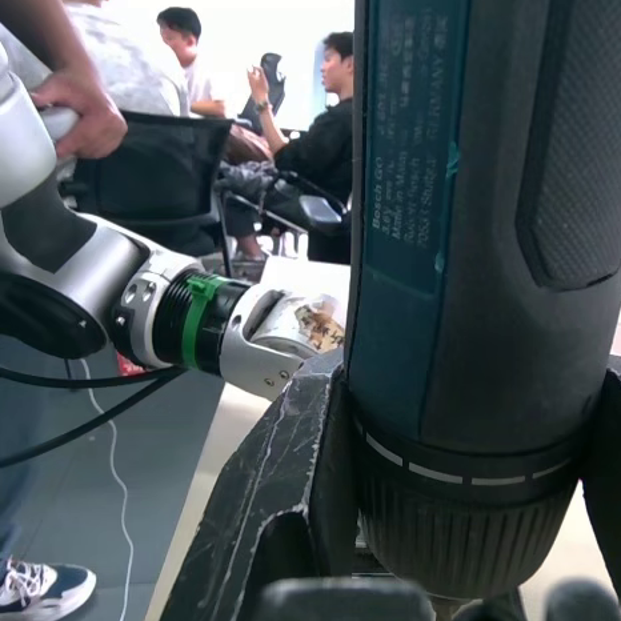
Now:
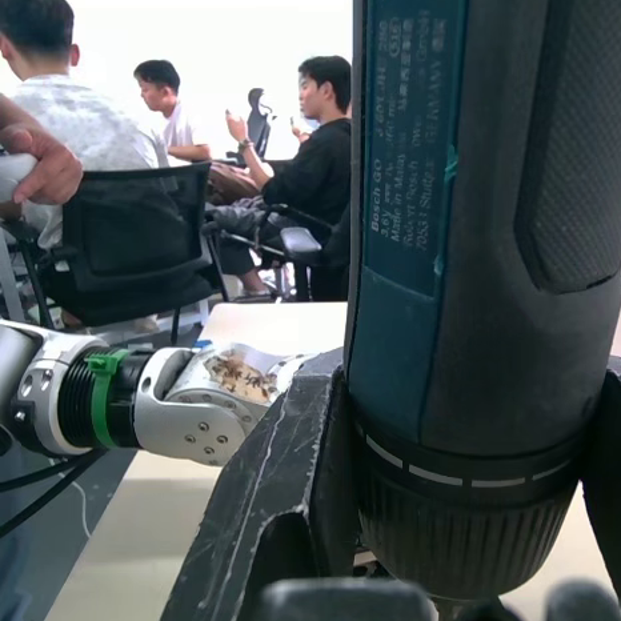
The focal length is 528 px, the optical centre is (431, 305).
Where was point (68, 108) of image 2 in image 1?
[99, 41]
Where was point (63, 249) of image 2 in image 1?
[74, 184]
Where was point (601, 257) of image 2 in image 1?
on the gripper
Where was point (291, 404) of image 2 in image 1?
on the gripper
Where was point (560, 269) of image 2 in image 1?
on the gripper
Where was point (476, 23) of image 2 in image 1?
on the gripper
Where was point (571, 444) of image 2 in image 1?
on the gripper
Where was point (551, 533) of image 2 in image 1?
on the gripper
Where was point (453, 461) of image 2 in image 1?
on the gripper
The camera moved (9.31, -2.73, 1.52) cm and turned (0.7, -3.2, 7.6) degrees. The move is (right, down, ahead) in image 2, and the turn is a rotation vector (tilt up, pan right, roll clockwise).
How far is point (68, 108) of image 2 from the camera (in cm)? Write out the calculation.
Same point in image 1: (99, 41)
Lens distortion: too large to triangulate
Depth ≈ 126.4 cm
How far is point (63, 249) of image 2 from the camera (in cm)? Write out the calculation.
Same point in image 1: (74, 184)
Lens distortion: too large to triangulate
Depth ≈ 132.3 cm
